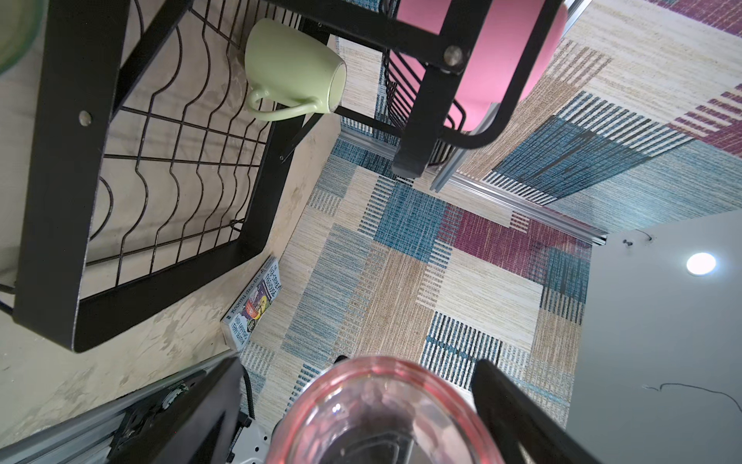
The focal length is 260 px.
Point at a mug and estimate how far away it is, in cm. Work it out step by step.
Position in the image: (297, 73)
Edges: (245, 70), (345, 66)
Apparent size = sqrt((345 - 245)**2 + (70 - 66)**2) = 100 px
Actual size ~ 11.6 cm
Distance = focal length * actual size / apparent size = 260 * 11.6 / 100 = 30.2 cm
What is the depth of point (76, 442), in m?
0.305
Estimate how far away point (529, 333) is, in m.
0.793
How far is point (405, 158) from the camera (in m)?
0.135
